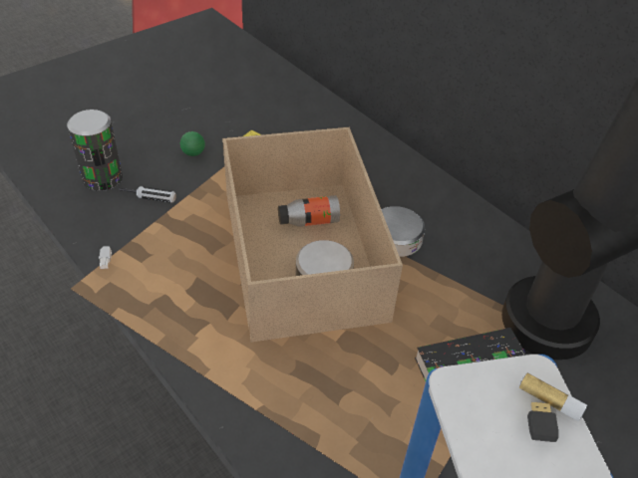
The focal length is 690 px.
- distance from camera to the point at (88, 128): 105.9 centimetres
- the can near (95, 149) camera depth: 107.6 centimetres
- the plug near (542, 422) depth: 52.1 centimetres
- the battery near (552, 396) observed depth: 53.4 centimetres
- depth reading for the point at (74, 367): 180.2 centimetres
- the ball near (192, 143) → the plug near (542, 422) length: 82.5 centimetres
- the can near (95, 149) to the battery near (552, 396) straight line: 80.4 centimetres
